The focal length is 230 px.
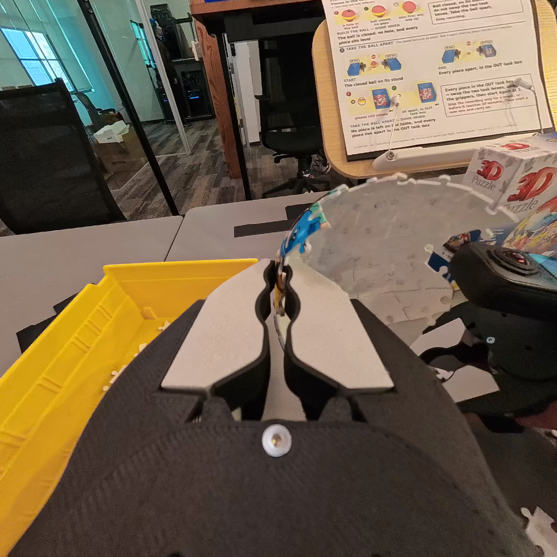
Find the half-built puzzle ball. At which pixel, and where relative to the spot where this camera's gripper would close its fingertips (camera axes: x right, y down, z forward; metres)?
(392, 250), offset (0.080, -0.010, 0.022)

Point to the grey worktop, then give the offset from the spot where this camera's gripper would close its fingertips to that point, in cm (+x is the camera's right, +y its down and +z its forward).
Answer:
(90, 250), offset (-44.8, -5.7, 41.4)

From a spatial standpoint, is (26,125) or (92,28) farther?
(92,28)

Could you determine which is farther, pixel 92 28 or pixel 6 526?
pixel 92 28

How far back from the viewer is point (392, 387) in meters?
0.06

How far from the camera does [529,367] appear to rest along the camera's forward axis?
0.16 m

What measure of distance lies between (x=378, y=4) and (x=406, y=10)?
0.04 metres

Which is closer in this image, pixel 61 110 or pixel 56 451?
pixel 56 451

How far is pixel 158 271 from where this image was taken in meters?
0.31

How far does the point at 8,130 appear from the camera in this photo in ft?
2.52

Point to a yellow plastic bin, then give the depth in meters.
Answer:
(75,331), 0.267 meters

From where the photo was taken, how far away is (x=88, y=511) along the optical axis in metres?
0.04

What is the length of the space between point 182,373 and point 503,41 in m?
0.55

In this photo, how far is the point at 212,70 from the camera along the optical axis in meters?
2.03

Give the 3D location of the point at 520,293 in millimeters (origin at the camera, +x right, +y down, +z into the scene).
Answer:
(131, 8, 127)

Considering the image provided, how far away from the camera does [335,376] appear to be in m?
0.07

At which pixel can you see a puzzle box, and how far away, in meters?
(518, 186), 0.246 meters

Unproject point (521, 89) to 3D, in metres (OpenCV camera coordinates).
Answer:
(0.336, -0.262, 0.323)

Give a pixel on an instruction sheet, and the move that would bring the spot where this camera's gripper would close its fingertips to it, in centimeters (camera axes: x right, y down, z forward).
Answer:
(434,69), offset (21.6, -28.0, 18.1)

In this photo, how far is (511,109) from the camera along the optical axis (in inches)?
12.66

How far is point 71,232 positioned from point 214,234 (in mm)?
419

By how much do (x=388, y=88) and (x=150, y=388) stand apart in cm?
43.5
